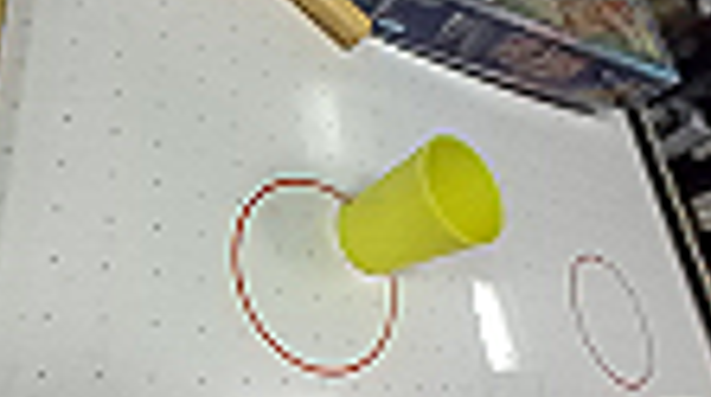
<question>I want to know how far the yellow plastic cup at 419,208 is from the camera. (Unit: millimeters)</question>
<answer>324 mm or so.</answer>
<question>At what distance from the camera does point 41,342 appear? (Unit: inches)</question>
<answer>That's 9.3 in.</answer>
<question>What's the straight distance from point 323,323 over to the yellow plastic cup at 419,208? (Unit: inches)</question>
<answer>Somewhere around 3.5 in.</answer>
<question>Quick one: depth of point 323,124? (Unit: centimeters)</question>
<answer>Around 41.1 cm.</answer>
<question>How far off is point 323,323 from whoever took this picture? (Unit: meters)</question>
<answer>Roughly 0.343 m from the viewpoint.</answer>
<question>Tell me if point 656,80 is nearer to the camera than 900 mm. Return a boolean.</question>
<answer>True</answer>
